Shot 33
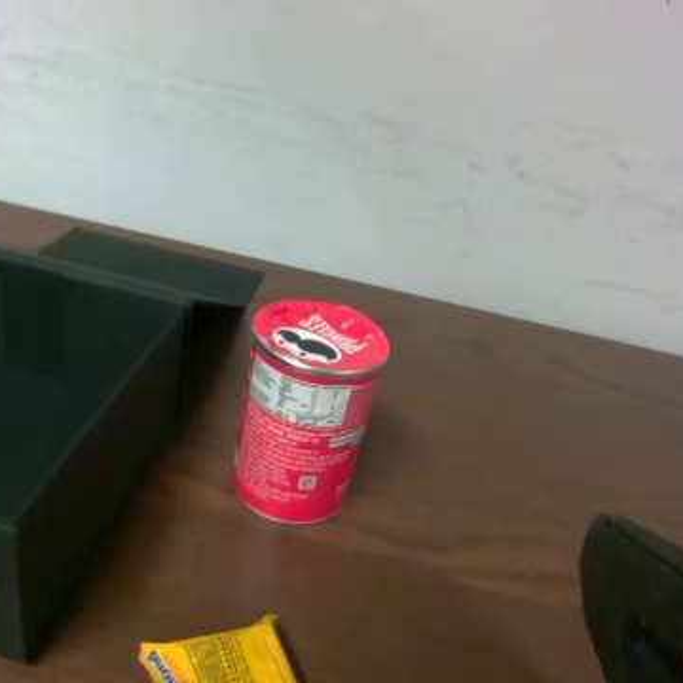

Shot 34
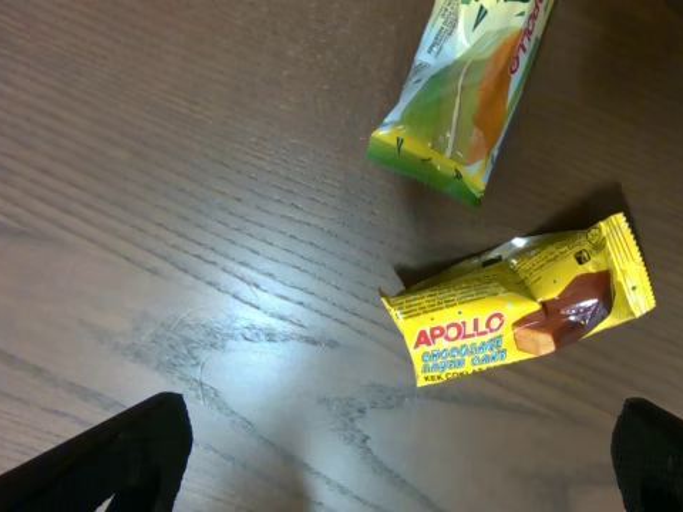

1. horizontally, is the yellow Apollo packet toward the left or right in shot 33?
left
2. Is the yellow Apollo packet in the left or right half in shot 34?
right
